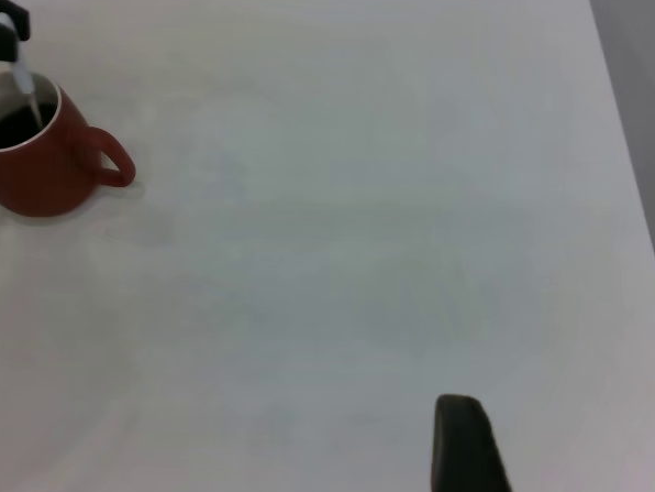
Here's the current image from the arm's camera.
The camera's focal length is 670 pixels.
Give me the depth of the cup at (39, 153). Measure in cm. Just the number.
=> 50.9
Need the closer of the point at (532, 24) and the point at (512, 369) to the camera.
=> point at (512, 369)
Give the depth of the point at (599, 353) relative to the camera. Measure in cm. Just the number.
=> 51.1
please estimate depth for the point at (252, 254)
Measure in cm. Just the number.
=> 55.1
